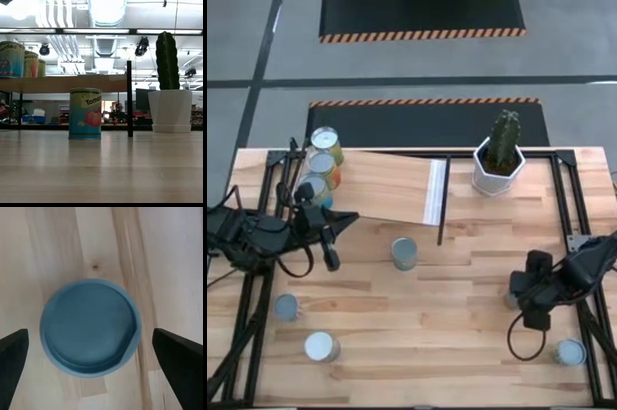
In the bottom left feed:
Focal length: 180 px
What is the projected distance from the fingertips to the orange-labelled can near (90, 326) along the approach direction in mm? Format: JSON
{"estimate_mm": 9}

how far left right up down to get on the orange-labelled can near (90, 326)
Measure in mm. Format: JSON Use signs: + is left and down.
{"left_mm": 2, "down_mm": -4}

